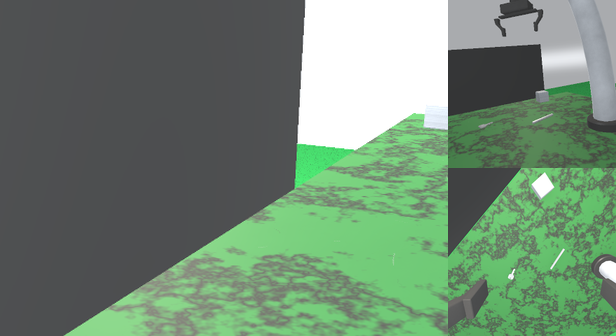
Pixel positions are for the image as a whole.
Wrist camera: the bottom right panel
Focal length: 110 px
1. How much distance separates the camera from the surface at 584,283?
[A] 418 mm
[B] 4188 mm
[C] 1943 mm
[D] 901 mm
A
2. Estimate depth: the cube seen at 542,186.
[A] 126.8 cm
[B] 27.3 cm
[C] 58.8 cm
B
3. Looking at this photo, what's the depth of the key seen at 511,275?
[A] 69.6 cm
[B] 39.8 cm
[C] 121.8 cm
B
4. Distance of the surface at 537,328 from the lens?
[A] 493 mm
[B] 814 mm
A
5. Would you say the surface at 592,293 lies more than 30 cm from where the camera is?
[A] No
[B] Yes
B
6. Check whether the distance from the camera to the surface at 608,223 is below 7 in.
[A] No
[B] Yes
A
